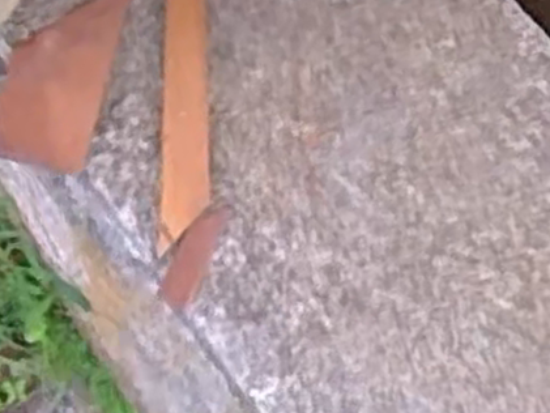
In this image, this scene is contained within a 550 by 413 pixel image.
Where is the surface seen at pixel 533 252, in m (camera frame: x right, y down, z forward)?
(0.148, 0.025, 0.638)

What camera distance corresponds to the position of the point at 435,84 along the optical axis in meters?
0.65

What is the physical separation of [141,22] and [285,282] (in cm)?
18.4

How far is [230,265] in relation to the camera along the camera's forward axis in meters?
0.60

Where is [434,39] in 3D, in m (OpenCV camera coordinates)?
(0.098, -0.106, 0.657)

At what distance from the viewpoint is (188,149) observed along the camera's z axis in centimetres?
60.1

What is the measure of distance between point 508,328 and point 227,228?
0.17 m

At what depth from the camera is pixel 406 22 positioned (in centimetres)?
65.6

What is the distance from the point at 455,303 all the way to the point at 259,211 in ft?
0.40

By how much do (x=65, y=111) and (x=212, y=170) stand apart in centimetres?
9.6

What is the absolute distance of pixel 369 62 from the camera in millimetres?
649

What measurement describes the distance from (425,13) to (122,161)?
0.711ft

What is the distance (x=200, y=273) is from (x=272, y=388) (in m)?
0.07

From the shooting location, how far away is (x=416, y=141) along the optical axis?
25.24 inches

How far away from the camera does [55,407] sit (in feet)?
3.67

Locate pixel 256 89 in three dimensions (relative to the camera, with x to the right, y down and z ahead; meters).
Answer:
(-0.012, -0.073, 0.630)

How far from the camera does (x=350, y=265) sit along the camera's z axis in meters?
0.61

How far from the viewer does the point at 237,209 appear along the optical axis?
1.994ft
